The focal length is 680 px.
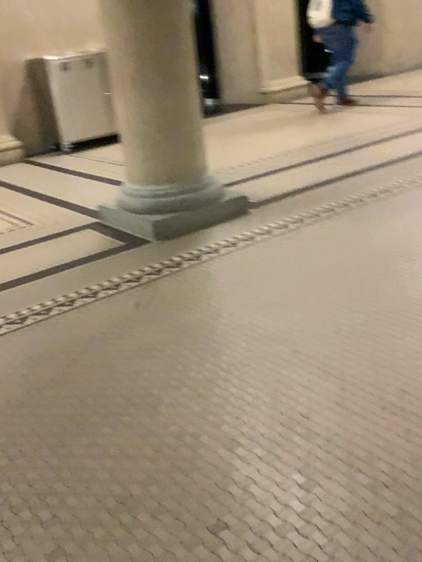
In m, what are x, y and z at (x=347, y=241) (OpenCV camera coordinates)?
(0.70, -0.20, 3.54)

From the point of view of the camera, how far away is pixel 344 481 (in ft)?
6.04

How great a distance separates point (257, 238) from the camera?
3.74 m

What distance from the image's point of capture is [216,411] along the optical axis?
2.22 meters

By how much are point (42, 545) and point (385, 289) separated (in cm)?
178

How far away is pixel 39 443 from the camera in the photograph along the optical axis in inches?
84.9

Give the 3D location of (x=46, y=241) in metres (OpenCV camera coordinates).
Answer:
(-1.01, -0.24, 4.14)

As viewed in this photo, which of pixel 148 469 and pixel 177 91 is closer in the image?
pixel 148 469

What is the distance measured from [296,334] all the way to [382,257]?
0.87m

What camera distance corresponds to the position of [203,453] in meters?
2.02

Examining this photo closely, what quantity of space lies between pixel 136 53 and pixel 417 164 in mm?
2175

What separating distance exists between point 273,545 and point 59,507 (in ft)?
1.95

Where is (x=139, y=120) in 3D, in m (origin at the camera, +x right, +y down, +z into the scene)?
(-0.43, -0.96, 4.01)

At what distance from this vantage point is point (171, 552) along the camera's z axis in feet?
5.48

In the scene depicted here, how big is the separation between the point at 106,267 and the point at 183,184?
91 centimetres

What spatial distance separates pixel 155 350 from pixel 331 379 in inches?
27.9

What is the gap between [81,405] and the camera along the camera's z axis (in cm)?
235

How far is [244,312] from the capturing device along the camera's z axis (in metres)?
2.88

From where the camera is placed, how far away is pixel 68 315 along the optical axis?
121 inches
